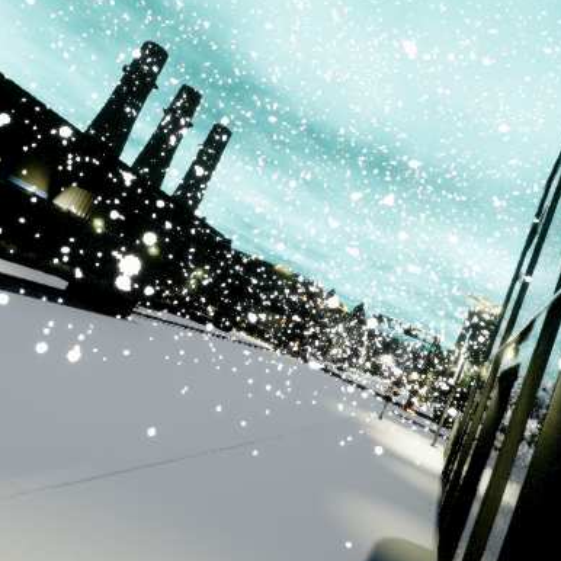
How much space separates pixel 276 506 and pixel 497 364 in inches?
325

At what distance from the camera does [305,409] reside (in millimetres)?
24027

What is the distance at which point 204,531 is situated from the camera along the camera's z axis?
7010mm

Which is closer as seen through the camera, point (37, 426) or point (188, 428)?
point (37, 426)

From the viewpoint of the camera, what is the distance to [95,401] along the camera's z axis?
11434 mm

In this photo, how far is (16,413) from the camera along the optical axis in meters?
9.01

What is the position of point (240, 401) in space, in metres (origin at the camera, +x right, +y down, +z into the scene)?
(-1.44, 4.65, 18.70)

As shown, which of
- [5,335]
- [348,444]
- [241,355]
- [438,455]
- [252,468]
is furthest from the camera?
[241,355]

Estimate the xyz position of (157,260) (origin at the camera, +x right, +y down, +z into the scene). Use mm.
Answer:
(-6953, -1240, 27751)

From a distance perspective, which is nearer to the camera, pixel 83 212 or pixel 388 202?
pixel 388 202

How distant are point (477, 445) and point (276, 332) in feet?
177

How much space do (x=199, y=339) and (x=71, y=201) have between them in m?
16.1

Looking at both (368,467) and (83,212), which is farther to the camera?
(83,212)

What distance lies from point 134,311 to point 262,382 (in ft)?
34.3

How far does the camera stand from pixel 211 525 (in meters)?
7.27

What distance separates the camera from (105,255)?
2417cm

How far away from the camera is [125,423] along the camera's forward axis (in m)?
10.9

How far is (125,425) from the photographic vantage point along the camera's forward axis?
1076 centimetres

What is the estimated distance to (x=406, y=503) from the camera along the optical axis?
13163 mm

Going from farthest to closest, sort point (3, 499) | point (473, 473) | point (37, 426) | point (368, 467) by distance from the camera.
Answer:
point (368, 467) → point (473, 473) → point (37, 426) → point (3, 499)

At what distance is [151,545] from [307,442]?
9.78 m

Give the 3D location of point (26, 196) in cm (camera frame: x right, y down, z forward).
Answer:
(-998, -342, 1943)

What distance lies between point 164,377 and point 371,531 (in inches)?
380
